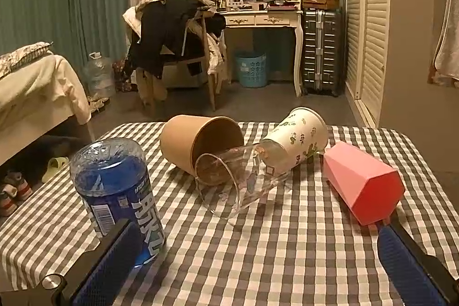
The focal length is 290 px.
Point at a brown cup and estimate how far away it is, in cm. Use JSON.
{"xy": [187, 137], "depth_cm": 32.3}
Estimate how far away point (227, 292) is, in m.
0.215
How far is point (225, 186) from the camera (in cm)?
35.8
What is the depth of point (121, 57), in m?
3.008
